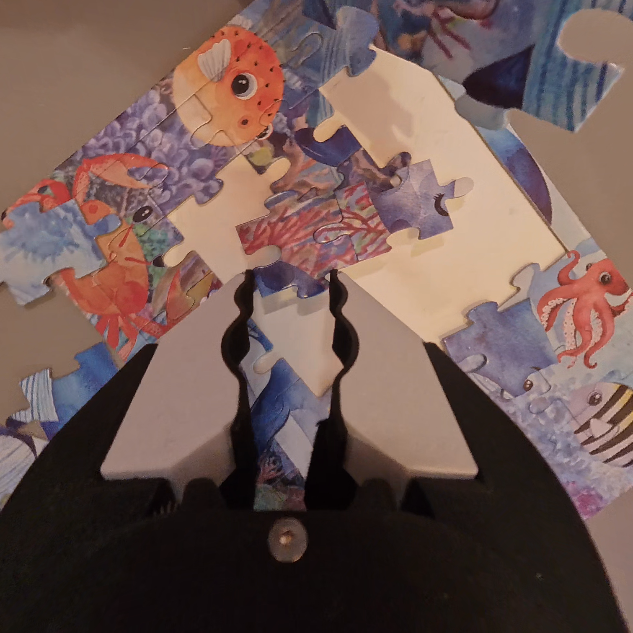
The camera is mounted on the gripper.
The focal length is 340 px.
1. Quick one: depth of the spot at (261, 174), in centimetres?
15.8 centimetres
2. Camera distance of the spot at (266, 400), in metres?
0.168 metres
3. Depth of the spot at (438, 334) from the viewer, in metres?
0.173 metres
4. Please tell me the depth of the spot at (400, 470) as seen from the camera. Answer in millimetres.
65 millimetres
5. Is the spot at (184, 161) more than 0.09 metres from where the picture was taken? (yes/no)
yes
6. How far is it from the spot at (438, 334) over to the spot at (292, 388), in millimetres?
78 millimetres
